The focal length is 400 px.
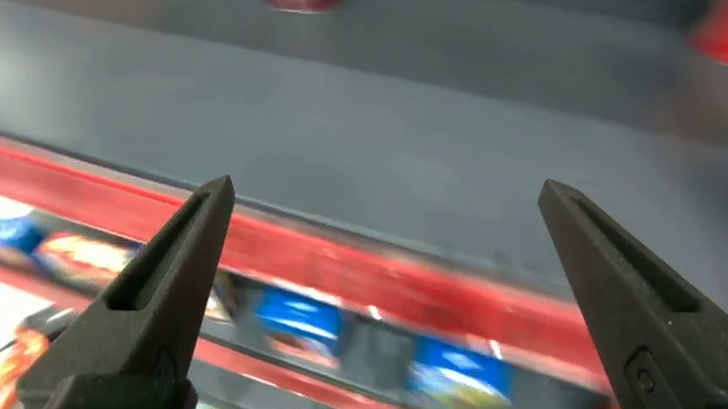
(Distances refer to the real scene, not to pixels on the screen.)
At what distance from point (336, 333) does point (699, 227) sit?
0.34 metres

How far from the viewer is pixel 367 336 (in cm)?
57.8

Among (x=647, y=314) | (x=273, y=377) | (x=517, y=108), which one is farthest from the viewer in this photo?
(x=273, y=377)

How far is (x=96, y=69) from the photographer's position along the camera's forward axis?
1.019 ft

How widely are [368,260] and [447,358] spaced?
241 millimetres

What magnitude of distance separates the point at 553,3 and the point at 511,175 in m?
0.22

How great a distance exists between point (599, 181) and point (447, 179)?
105mm

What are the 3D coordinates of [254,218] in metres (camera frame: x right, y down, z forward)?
(-0.069, 0.009, 0.249)

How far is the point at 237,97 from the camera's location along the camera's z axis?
0.30 m

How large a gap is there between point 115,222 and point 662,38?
0.48 metres

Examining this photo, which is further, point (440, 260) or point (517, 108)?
point (517, 108)

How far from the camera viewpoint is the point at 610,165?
282mm

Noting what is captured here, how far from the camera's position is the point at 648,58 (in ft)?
1.14

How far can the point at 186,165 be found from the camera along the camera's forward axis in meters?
0.27

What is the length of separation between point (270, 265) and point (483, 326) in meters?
0.14

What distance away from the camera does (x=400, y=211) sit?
254 millimetres

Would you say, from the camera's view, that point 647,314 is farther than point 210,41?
No

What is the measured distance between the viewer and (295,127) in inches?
11.39

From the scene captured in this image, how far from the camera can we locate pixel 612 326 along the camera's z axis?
91mm

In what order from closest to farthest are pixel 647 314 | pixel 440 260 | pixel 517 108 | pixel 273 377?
pixel 647 314, pixel 440 260, pixel 517 108, pixel 273 377

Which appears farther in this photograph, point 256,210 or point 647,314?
point 256,210

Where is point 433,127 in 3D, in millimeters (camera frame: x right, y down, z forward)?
(51, -56, 295)

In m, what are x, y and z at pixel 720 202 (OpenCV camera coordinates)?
(0.236, -0.001, 0.266)
